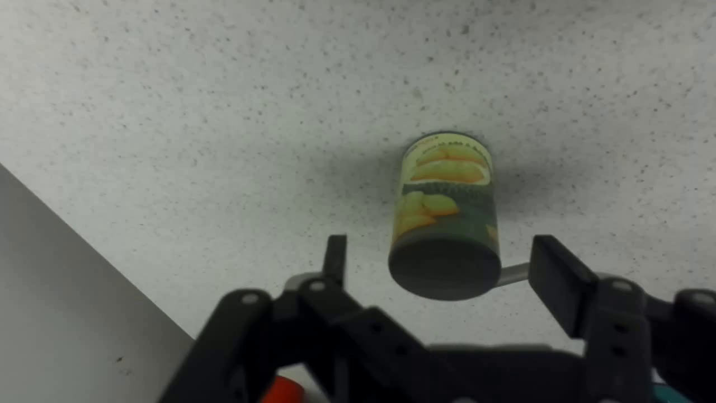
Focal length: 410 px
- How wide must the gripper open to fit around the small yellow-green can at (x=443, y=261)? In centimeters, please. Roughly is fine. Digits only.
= 4
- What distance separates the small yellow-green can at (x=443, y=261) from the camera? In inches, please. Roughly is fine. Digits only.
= 6
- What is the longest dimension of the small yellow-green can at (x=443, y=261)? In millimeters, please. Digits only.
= 72
